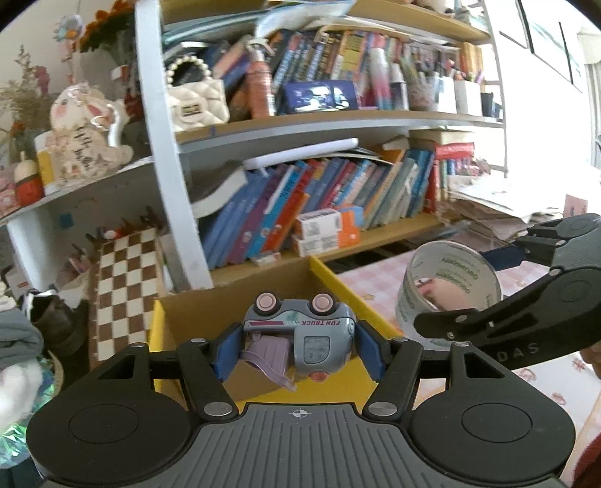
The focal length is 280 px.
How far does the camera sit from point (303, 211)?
23.69 inches

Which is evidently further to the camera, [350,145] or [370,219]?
[370,219]

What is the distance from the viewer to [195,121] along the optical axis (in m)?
0.401

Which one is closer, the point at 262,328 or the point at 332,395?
the point at 262,328

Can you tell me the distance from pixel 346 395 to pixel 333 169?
485mm

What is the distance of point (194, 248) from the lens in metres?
0.462

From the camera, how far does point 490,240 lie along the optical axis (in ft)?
2.011

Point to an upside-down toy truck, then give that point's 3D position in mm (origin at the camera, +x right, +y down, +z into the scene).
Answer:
[301, 332], at (0, 34, 128)

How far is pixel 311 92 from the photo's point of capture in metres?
0.494

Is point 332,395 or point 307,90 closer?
point 332,395

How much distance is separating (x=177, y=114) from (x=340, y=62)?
1.217ft

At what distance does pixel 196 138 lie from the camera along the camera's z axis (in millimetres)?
410

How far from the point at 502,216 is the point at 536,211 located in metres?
0.097

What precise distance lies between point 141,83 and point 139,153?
137 mm

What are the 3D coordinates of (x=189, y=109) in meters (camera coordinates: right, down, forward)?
(-0.185, -0.247, 0.389)

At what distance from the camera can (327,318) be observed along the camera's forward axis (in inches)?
5.16

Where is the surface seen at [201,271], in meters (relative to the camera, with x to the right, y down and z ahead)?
(-0.180, 0.023, 0.482)

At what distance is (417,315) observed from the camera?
0.176 m
